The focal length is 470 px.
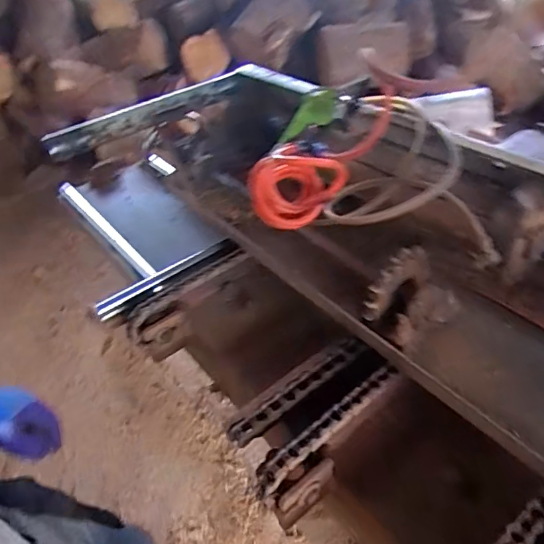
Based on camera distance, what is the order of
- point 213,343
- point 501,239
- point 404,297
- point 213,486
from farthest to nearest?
point 213,486 → point 213,343 → point 404,297 → point 501,239

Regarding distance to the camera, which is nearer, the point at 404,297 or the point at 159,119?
the point at 404,297

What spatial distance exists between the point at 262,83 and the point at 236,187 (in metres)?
0.238

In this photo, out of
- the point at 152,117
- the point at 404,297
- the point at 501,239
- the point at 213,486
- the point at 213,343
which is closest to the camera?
the point at 501,239

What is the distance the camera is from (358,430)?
26.19 inches

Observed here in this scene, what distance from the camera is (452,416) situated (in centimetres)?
63.4

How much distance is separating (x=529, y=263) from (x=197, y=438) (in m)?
1.220

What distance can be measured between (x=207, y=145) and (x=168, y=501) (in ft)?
3.645

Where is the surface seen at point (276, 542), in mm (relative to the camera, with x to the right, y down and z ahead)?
(12, 737, 1280)

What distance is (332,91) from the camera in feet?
2.307

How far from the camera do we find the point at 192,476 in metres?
1.515

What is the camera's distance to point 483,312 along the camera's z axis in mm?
696

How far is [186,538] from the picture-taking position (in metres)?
1.341

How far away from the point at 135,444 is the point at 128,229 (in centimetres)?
74.7

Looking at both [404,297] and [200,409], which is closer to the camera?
[404,297]

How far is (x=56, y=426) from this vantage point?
65.1cm

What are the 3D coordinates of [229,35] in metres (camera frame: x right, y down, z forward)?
(-0.242, -1.337, 2.656)

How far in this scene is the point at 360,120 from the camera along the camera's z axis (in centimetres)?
74.1

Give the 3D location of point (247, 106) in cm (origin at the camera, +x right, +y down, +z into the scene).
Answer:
(-5.5, -36.8, 104.3)

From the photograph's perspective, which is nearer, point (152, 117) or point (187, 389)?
point (152, 117)

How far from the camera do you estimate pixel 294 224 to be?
79.0 centimetres

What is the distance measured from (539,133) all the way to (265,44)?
1.944 meters

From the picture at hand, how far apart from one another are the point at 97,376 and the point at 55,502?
57.17 inches
